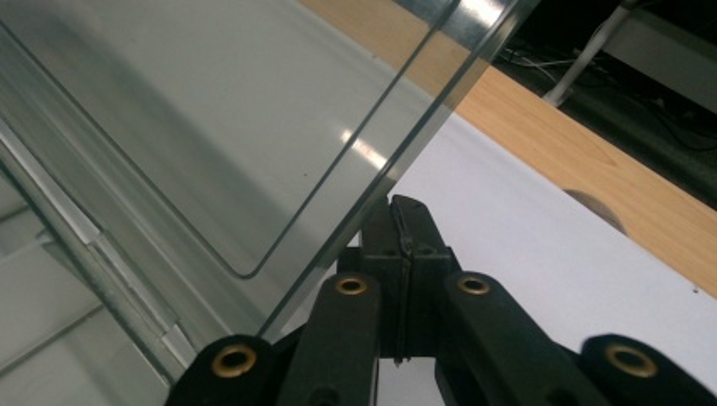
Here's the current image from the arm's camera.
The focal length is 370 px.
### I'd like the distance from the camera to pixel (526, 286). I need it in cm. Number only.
15.1

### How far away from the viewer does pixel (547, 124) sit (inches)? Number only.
9.9

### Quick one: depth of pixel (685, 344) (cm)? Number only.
15.1

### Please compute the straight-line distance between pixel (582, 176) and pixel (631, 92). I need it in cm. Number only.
175.1

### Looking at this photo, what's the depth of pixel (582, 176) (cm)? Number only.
22.8

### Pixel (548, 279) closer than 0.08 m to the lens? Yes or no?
No.

